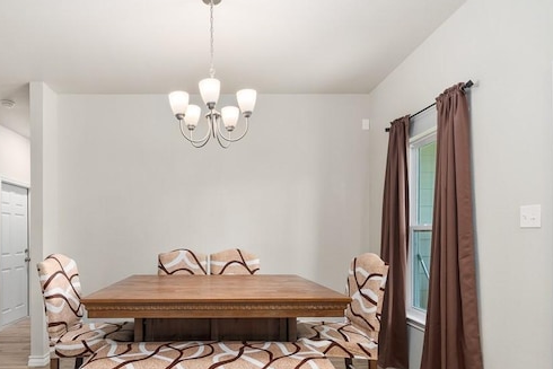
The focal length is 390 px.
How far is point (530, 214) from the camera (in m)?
1.854
